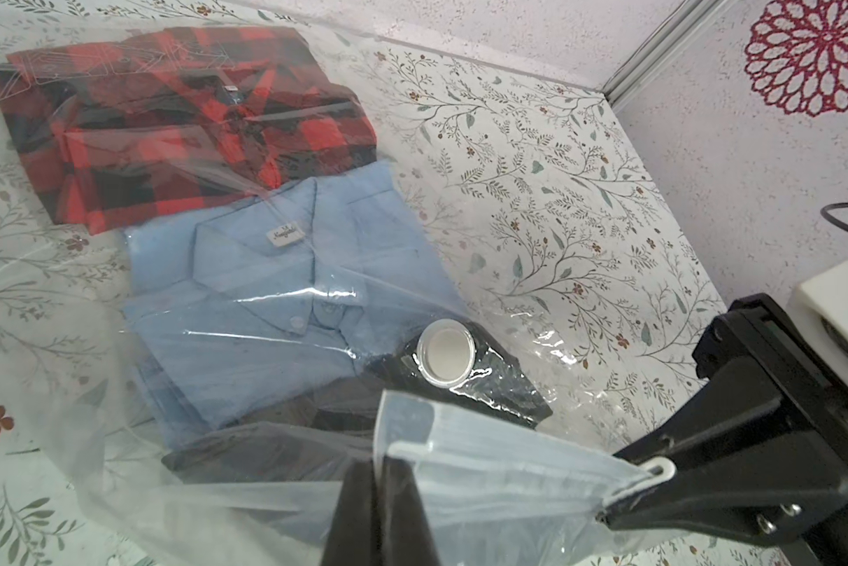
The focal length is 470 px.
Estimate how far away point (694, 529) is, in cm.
18.6
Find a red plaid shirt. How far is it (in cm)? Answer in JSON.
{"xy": [166, 122], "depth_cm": 42.9}
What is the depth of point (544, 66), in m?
0.859
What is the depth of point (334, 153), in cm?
50.0
